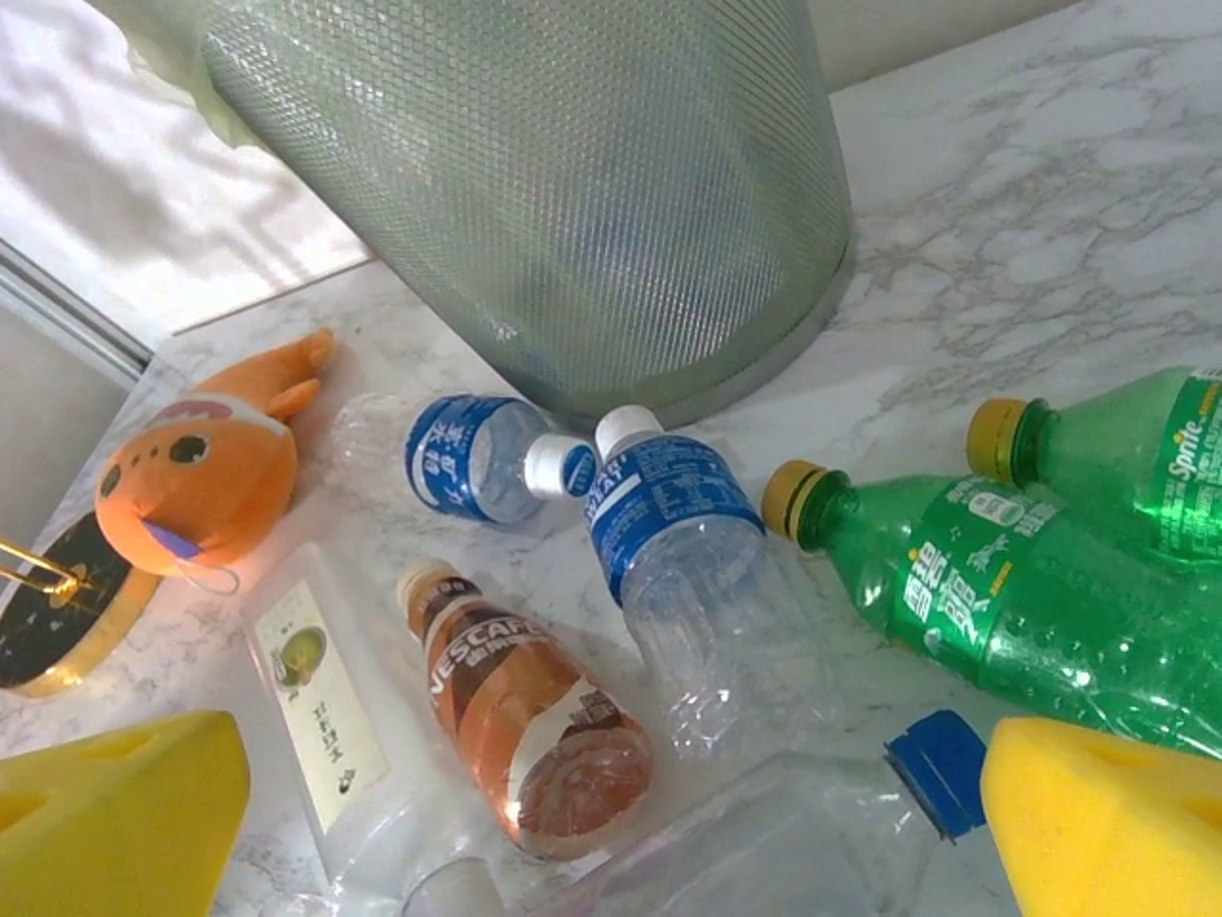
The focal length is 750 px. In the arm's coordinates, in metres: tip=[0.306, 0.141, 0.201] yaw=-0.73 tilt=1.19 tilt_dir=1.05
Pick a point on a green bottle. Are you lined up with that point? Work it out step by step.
Green bottle: at (974, 572)
Spot straight below the gripper: below the image
Offset right in the image ≈ 0.051 m
Offset up in the image ≈ 0.081 m
Image right, in the arm's axes = (cos(yaw), sin(yaw)) = (cos(-0.73), sin(-0.73)) = (0.745, -0.667)
Image up, in the arm's axes = (-sin(yaw), cos(yaw)) = (0.667, 0.745)
Move = offset right · image right + offset up · image up = 0.051 · (0.745, -0.667) + 0.081 · (0.667, 0.745) = (0.092, 0.026) m
Goal = tip + move = (0.306, 0.141) + (0.092, 0.026) = (0.398, 0.167) m
Distance to move = √(0.092² + 0.026²) = 0.096 m
Lined up (within 0.02 m)? 0.096 ≥ 0.02, so no
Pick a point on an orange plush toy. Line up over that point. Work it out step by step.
Orange plush toy: at (197, 488)
Spot straight below the gripper: below the image
Offset right in the image ≈ -0.323 m
Offset up in the image ≈ 0.234 m
Image right, in the arm's axes = (cos(yaw), sin(yaw)) = (cos(-0.73), sin(-0.73)) = (0.745, -0.667)
Image up, in the arm's axes = (-sin(yaw), cos(yaw)) = (0.667, 0.745)
Move = offset right · image right + offset up · image up = -0.323 · (0.745, -0.667) + 0.234 · (0.667, 0.745) = (-0.085, 0.390) m
Goal = tip + move = (0.306, 0.141) + (-0.085, 0.390) = (0.221, 0.531) m
Distance to move = √((-0.085)² + 0.390²) = 0.399 m
Lined up to begin with (within 0.02 m)? 0.399 ≥ 0.02, so no
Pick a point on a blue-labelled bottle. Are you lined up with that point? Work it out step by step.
Blue-labelled bottle: at (478, 457)
Spot straight below the gripper: below the image
Offset right in the image ≈ -0.134 m
Offset up in the image ≈ 0.197 m
Image right, in the arm's axes = (cos(yaw), sin(yaw)) = (cos(-0.73), sin(-0.73)) = (0.745, -0.667)
Image up, in the arm's axes = (-sin(yaw), cos(yaw)) = (0.667, 0.745)
Move = offset right · image right + offset up · image up = -0.134 · (0.745, -0.667) + 0.197 · (0.667, 0.745) = (0.032, 0.236) m
Goal = tip + move = (0.306, 0.141) + (0.032, 0.236) = (0.338, 0.377) m
Distance to move = √(0.032² + 0.236²) = 0.238 m
Lined up (within 0.02 m)? 0.238 ≥ 0.02, so no
